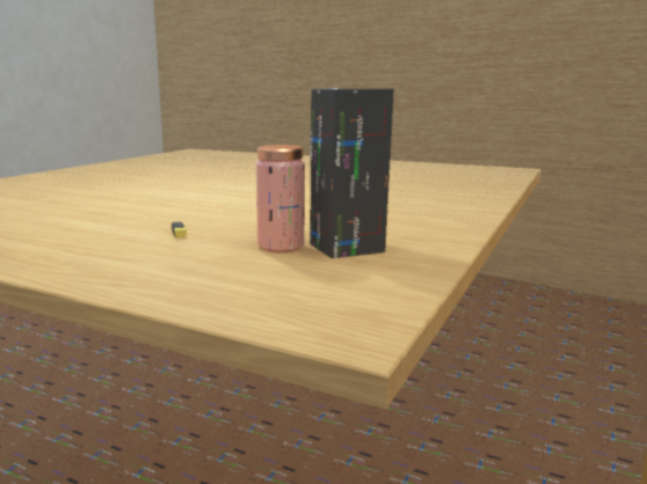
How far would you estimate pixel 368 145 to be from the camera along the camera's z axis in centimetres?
67.0

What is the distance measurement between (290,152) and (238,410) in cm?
153.6

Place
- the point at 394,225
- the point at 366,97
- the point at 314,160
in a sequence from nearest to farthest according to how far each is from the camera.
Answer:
the point at 366,97, the point at 314,160, the point at 394,225

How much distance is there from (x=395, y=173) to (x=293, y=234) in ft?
2.395

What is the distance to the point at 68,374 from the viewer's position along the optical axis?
2.210 metres

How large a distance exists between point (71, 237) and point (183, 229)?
0.532 feet

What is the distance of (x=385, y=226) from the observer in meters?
0.709

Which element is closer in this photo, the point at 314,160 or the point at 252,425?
the point at 314,160

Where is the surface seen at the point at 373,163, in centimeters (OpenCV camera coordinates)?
(6.0, -9.4, 68.0)

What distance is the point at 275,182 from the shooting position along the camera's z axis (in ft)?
2.232

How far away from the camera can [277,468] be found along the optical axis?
1.706 m

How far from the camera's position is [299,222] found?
0.707 meters

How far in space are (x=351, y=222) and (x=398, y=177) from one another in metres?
0.653

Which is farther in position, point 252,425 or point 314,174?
point 252,425

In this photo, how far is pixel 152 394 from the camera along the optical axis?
2.089m

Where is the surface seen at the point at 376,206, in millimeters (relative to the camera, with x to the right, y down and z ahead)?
(64, -44, 696)

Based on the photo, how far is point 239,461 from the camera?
1729 millimetres
